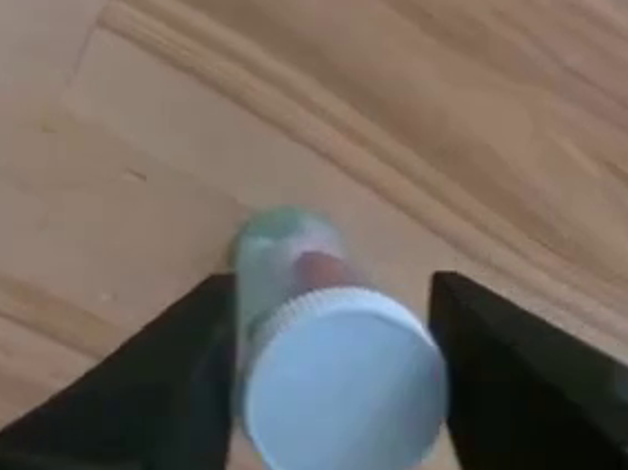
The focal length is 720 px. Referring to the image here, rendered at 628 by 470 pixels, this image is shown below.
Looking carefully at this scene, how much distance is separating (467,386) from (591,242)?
0.079 meters

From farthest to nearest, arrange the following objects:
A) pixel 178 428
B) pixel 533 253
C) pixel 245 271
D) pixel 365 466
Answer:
pixel 533 253 → pixel 245 271 → pixel 365 466 → pixel 178 428

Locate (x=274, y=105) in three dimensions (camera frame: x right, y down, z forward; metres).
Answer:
(-0.008, -0.026, 0.141)

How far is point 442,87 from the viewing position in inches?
5.69

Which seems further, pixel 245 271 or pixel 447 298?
pixel 245 271

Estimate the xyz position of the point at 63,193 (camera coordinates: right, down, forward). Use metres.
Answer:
(-0.050, -0.008, 0.140)

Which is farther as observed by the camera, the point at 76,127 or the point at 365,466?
the point at 76,127

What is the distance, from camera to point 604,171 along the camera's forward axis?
15.4cm

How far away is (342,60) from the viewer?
141 millimetres

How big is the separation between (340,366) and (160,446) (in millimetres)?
34

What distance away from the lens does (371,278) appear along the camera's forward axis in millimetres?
153

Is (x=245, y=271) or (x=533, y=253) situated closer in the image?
(x=245, y=271)

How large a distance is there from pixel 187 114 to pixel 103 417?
8.6cm

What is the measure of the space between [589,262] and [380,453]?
84 mm

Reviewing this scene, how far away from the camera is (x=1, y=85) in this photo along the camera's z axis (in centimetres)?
13.3

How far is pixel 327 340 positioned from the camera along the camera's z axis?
9.0 cm

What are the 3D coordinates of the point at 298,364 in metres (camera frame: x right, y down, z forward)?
(-0.002, 0.016, 0.090)

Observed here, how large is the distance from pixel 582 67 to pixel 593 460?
0.104 meters

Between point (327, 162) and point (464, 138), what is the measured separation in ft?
0.094

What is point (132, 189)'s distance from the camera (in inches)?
5.59

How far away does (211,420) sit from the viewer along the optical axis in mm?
82

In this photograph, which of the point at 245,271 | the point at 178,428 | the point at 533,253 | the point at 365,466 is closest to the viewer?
the point at 178,428

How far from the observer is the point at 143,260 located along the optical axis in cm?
14.6
